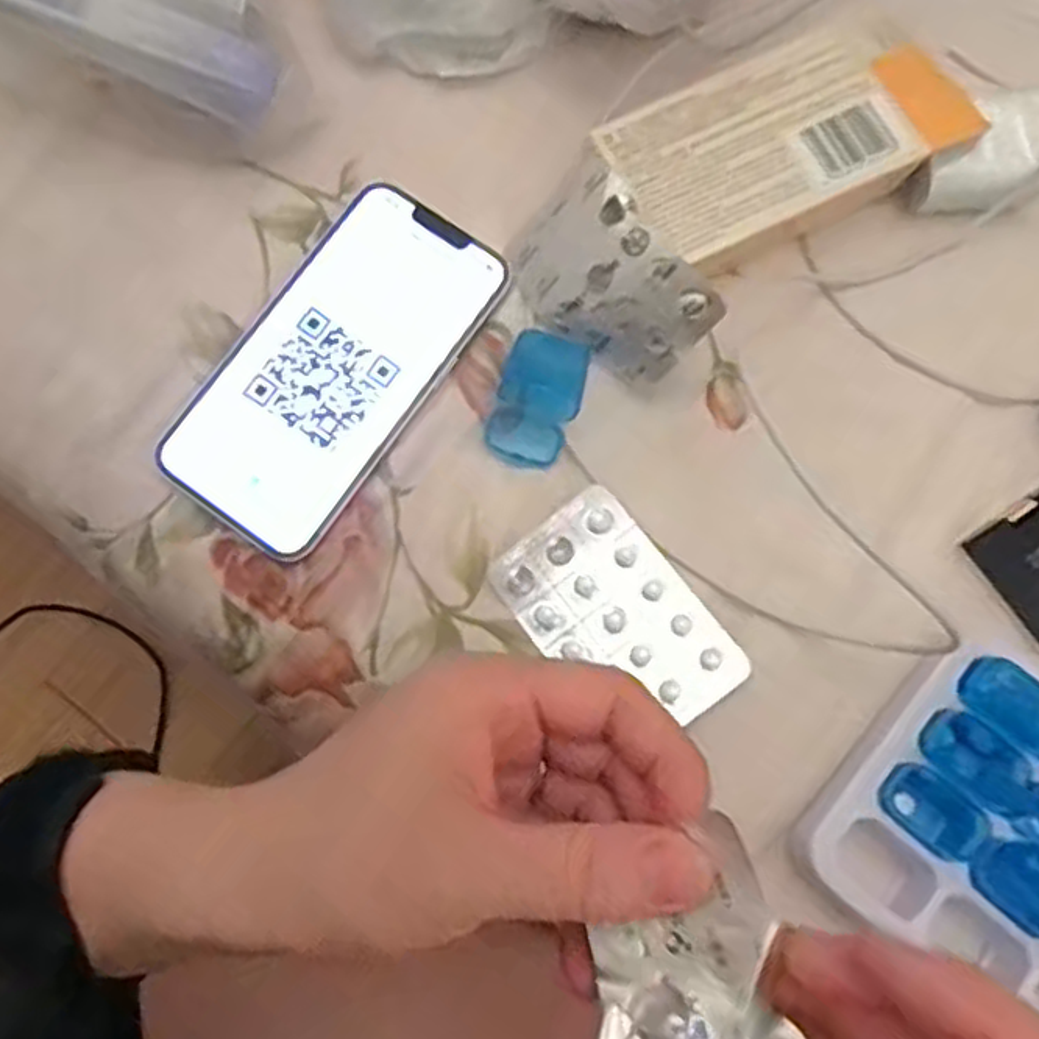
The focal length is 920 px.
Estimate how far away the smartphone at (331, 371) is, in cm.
35.2
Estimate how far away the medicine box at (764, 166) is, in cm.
35.2
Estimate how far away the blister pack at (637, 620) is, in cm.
32.5
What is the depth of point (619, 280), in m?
0.333
